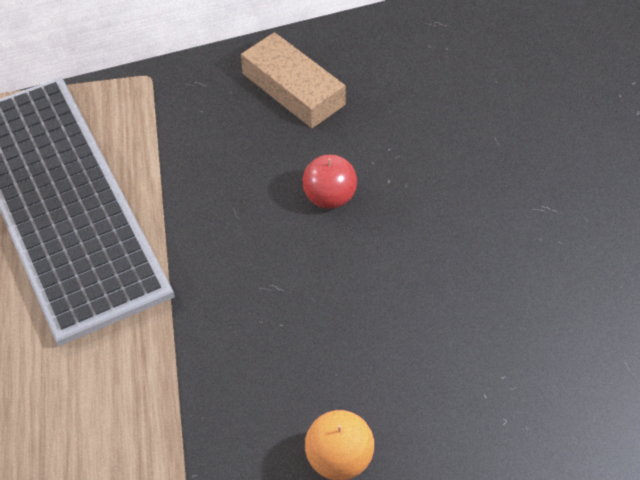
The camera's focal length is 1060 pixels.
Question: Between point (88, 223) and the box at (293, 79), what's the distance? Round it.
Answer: 30 centimeters

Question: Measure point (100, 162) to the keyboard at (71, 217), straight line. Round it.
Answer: 8 centimeters

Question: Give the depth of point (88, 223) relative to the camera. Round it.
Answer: 116 centimeters

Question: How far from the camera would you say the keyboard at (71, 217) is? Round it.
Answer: 117 centimeters

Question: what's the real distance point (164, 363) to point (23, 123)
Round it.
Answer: 37 centimeters

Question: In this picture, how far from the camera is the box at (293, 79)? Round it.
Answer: 126 centimeters

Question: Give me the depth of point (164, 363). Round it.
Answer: 108 centimeters

